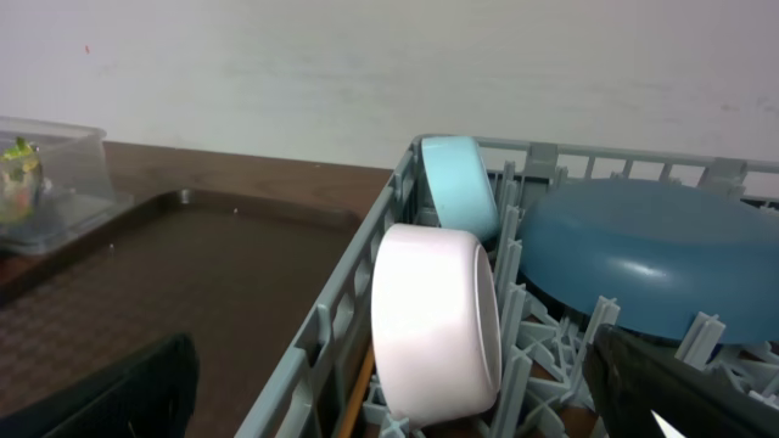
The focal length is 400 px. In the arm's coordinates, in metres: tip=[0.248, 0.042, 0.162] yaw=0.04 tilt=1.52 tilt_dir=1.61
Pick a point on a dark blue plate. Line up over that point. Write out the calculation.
Dark blue plate: pixel (659, 245)
Where the gripper would land: below the picture
Gap right in the picture ≈ 0.177 m
Gap up in the picture ≈ 0.151 m
Picture right, in the arm's axes = (cos(yaw), sin(yaw)) = (cos(0.04), sin(0.04)) = (0.999, 0.040)
Picture up, in the arm's axes = (-sin(yaw), cos(yaw)) = (-0.040, 0.999)
Move = gap right × picture right + gap up × picture up = 0.177 × (0.999, 0.040) + 0.151 × (-0.040, 0.999) = (0.171, 0.158) m
New position = tip + move = (0.248, 0.042) + (0.171, 0.158) = (0.419, 0.200) m
Distance to move = √(0.171² + 0.158²) = 0.233 m
Already lined up (within 0.02 m)? 0.233 ≥ 0.02, so no
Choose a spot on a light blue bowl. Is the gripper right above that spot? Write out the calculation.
Light blue bowl: pixel (458, 180)
Where the gripper would land: below the picture
Gap right in the picture ≈ 0.060 m
Gap up in the picture ≈ 0.243 m
Picture right, in the arm's axes = (cos(yaw), sin(yaw)) = (cos(0.04), sin(0.04)) = (0.999, 0.040)
Picture up, in the arm's axes = (-sin(yaw), cos(yaw)) = (-0.040, 0.999)
Move = gap right × picture right + gap up × picture up = 0.060 × (0.999, 0.040) + 0.243 × (-0.040, 0.999) = (0.050, 0.245) m
New position = tip + move = (0.248, 0.042) + (0.050, 0.245) = (0.298, 0.287) m
Distance to move = √(0.050² + 0.245²) = 0.250 m
Lined up (within 0.02 m)? 0.250 ≥ 0.02, so no
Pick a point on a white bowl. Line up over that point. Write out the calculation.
White bowl: pixel (433, 305)
Where the gripper would land: below the picture
Gap right in the picture ≈ 0.022 m
Gap up in the picture ≈ 0.079 m
Picture right, in the arm's axes = (cos(yaw), sin(yaw)) = (cos(0.04), sin(0.04)) = (0.999, 0.040)
Picture up, in the arm's axes = (-sin(yaw), cos(yaw)) = (-0.040, 0.999)
Move = gap right × picture right + gap up × picture up = 0.022 × (0.999, 0.040) + 0.079 × (-0.040, 0.999) = (0.019, 0.080) m
New position = tip + move = (0.248, 0.042) + (0.019, 0.080) = (0.267, 0.122) m
Distance to move = √(0.019² + 0.080²) = 0.082 m
Already lined up (within 0.02 m)? 0.082 ≥ 0.02, so no
